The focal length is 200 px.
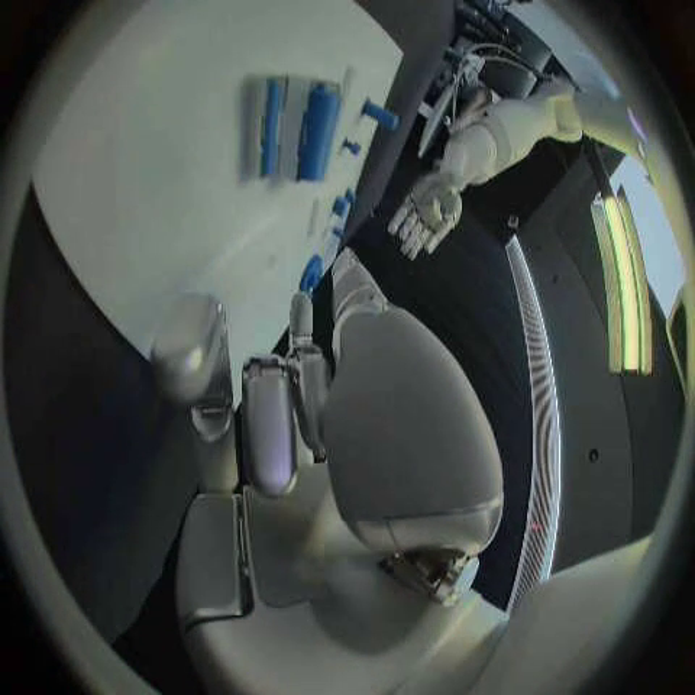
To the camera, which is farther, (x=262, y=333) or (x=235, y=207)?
(x=262, y=333)

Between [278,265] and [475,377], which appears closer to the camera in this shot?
[278,265]

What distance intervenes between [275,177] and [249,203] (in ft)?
0.11

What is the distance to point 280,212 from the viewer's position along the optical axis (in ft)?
0.56

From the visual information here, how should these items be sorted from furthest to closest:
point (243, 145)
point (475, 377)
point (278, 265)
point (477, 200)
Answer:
point (477, 200), point (475, 377), point (278, 265), point (243, 145)

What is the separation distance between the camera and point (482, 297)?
1599mm

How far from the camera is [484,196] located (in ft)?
7.71

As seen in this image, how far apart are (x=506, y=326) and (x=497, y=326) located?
240 millimetres

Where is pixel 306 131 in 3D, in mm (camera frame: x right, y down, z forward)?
(-27, -126, 107)

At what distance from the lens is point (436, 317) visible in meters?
1.22

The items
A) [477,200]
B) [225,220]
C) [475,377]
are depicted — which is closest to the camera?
[225,220]

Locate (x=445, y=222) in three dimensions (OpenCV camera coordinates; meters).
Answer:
(0.216, -0.213, 0.351)

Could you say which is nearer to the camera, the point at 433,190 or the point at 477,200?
the point at 433,190

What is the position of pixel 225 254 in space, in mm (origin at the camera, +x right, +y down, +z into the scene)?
(-92, -58, 129)

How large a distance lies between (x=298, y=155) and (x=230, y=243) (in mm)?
77

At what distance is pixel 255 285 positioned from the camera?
199 millimetres

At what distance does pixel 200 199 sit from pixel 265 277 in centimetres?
12.8

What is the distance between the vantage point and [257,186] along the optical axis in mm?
123

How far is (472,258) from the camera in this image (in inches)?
71.19

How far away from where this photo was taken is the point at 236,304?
17.8 centimetres

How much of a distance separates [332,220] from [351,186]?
0.07m

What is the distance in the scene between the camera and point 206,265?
4.55 inches

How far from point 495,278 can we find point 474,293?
82.2cm
